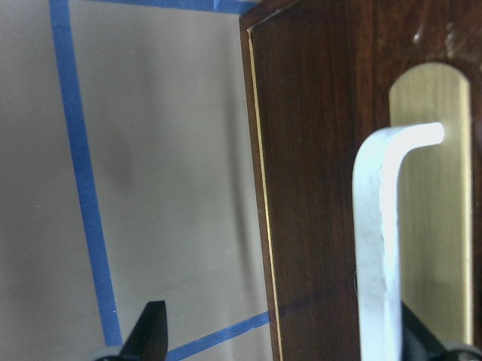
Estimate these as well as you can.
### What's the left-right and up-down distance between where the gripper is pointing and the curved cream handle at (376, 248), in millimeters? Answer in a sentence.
In the plane normal to the approach direction, the tool must move to align with the curved cream handle at (376, 248) by 34 mm right and 39 mm up.

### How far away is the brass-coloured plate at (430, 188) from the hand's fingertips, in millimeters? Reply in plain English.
Distance from the fingertips to the brass-coloured plate at (430, 188): 85 mm.

